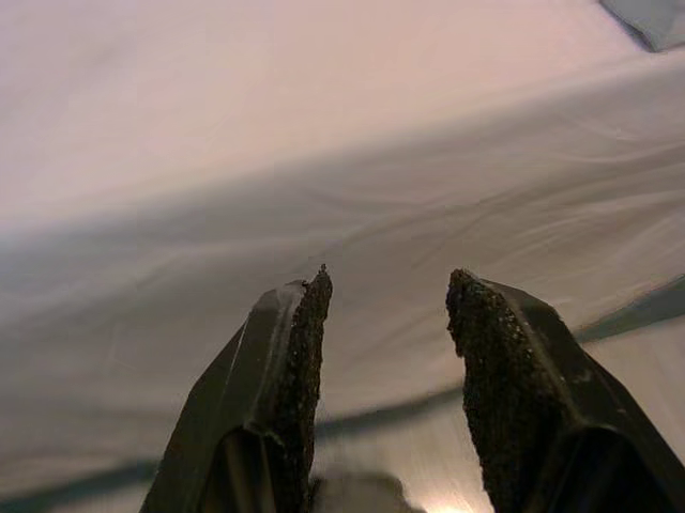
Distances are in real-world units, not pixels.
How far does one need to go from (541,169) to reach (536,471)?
17.0 cm

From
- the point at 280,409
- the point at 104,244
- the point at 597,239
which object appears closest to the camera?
the point at 280,409

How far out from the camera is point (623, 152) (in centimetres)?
20.7

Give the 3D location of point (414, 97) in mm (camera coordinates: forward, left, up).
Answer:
(192, -32, 68)

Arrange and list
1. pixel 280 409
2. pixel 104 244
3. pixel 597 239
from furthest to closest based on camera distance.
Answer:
pixel 597 239
pixel 104 244
pixel 280 409

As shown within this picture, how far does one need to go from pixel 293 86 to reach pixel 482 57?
0.088 meters

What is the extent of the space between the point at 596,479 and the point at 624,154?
196mm

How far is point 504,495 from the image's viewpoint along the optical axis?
0.072m

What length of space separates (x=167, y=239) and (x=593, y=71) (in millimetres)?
202

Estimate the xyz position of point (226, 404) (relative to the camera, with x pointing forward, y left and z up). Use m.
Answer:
(0.063, 0.017, -0.022)

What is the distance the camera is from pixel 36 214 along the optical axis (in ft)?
0.596

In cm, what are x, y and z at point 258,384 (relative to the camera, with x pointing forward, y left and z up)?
(6.4, 1.2, -1.9)

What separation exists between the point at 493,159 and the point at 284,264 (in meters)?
0.109

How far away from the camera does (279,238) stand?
20.0 cm

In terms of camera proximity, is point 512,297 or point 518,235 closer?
point 512,297

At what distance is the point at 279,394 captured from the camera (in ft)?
0.210

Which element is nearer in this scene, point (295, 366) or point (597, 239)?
point (295, 366)

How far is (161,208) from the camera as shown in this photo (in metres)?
0.184

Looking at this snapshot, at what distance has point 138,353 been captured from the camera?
236 mm

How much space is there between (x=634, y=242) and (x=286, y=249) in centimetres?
21.2

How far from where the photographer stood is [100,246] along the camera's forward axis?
0.607 ft

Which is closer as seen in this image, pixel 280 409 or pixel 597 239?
pixel 280 409

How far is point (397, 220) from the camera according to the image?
20.7 centimetres
